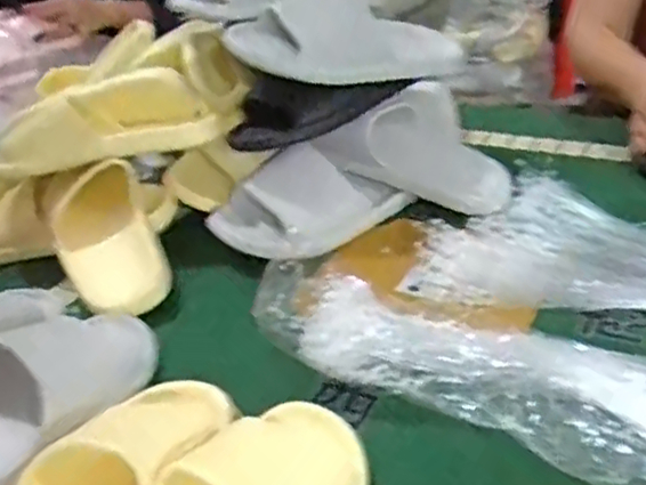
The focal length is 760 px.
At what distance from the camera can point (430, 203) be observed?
862 mm

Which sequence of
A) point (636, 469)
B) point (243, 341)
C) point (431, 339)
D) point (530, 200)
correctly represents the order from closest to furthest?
1. point (636, 469)
2. point (431, 339)
3. point (243, 341)
4. point (530, 200)

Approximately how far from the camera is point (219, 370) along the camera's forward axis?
2.349ft

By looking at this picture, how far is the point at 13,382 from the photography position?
62.1 centimetres

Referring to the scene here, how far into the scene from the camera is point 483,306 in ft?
2.201

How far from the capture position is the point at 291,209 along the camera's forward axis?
794mm

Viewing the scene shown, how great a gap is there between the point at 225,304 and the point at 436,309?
0.215 metres

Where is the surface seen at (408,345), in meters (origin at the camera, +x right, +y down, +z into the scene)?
(0.066, 0.080, 0.594)

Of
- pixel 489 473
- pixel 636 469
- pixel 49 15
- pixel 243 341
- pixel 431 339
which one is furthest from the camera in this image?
pixel 49 15

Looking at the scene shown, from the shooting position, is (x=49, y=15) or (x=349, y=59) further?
(x=49, y=15)

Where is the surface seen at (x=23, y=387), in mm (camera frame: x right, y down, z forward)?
(-248, 120, 629)

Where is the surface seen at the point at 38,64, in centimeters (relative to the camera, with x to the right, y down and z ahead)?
(-55.7, -34.8, 147.0)

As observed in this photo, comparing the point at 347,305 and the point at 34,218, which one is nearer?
the point at 347,305

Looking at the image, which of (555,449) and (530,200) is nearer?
(555,449)

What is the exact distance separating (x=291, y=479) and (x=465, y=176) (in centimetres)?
49.4

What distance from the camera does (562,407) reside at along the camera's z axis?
54.4 centimetres

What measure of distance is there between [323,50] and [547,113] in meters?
0.499

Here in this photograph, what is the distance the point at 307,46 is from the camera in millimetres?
768

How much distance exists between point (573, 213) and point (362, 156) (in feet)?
0.753

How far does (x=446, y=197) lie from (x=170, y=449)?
473 millimetres

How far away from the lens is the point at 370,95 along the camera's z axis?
82.7cm

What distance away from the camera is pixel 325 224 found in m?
0.799

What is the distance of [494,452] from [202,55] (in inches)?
22.30
